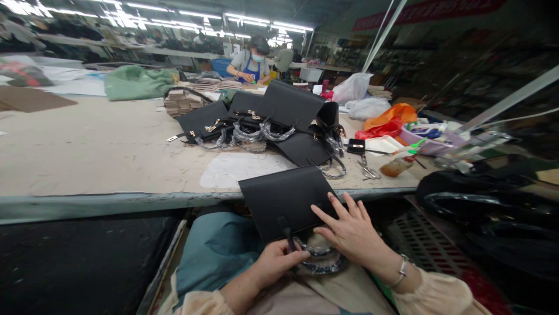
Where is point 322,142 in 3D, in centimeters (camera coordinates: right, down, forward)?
(19.4, -10.6, 56.2)

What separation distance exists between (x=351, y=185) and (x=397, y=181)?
219 mm

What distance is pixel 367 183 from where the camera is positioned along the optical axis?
51.0 centimetres

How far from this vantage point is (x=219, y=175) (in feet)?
1.491

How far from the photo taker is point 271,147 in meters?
0.593

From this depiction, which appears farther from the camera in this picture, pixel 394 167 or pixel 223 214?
pixel 394 167

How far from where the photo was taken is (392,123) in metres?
0.743

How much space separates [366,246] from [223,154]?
54.2 centimetres

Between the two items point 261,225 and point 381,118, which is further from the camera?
point 381,118

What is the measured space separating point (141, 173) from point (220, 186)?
0.864ft

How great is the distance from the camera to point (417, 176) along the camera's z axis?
1.948ft

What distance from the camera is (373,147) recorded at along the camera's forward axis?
2.368ft

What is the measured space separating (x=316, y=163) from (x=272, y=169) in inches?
6.65

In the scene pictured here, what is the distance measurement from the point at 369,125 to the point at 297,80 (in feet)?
16.176

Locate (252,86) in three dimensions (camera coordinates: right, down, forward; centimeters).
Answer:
(-24.5, -107.6, 146.5)

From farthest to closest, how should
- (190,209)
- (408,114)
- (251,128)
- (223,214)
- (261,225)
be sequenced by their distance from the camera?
(408,114), (251,128), (190,209), (223,214), (261,225)

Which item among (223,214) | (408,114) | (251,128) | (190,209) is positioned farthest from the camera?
(408,114)

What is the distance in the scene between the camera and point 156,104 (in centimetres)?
83.7

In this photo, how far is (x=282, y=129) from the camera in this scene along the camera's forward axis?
2.007 feet

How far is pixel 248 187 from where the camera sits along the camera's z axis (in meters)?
0.334

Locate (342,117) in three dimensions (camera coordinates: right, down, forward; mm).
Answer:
(511, -443, 1025)

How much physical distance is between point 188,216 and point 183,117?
1.767 ft

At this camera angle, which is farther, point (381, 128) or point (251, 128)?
point (381, 128)
